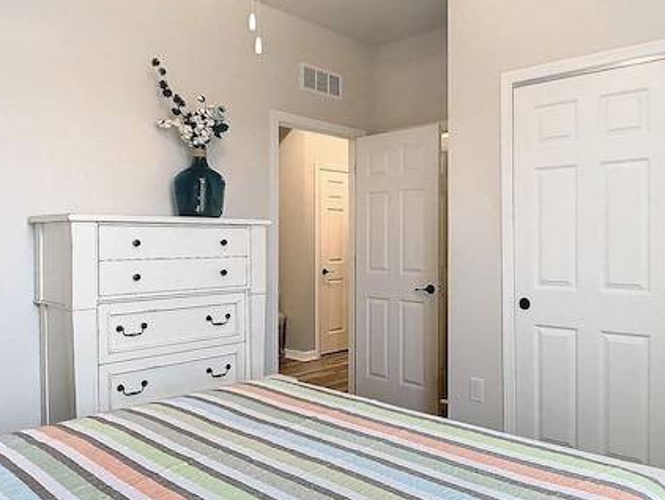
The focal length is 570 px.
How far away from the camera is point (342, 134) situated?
416 centimetres

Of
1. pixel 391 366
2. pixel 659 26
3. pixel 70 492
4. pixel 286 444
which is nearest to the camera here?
pixel 70 492

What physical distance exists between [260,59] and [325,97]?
1.87ft

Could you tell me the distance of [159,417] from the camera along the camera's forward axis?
1497 mm

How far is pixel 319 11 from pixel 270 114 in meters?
0.73

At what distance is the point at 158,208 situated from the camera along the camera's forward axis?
3.17m

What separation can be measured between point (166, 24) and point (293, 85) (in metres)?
0.92

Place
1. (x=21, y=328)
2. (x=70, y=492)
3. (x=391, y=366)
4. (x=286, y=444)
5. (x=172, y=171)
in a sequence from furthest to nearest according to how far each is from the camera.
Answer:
(x=391, y=366)
(x=172, y=171)
(x=21, y=328)
(x=286, y=444)
(x=70, y=492)

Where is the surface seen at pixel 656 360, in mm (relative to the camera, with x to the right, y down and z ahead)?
(1373, 468, 2289)

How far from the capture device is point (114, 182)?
3.01m

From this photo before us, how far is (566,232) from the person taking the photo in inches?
102

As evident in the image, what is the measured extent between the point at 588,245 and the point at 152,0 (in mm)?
2562

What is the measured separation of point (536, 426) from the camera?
8.72 feet

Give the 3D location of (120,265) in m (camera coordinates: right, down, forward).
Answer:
(-0.90, 0.07, 2.53)

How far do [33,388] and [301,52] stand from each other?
2.56m

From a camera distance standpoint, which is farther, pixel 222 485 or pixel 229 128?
pixel 229 128

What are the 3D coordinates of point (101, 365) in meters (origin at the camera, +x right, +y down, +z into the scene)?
(-0.96, 0.49, 2.48)

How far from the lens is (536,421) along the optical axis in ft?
8.73

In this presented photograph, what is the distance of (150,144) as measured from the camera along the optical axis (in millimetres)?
3151

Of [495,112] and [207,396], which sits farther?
[495,112]

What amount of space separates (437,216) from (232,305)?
1410 millimetres

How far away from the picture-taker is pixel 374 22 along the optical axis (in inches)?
153

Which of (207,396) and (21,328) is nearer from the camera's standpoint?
(207,396)
